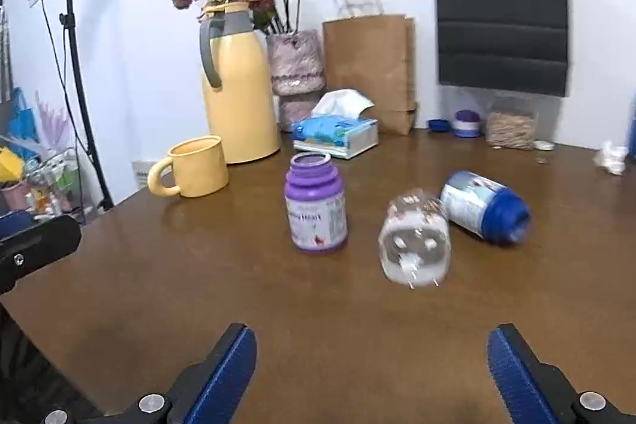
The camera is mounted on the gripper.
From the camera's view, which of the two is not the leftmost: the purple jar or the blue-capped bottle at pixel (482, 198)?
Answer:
the blue-capped bottle
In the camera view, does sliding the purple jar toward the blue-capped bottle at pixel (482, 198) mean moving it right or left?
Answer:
right
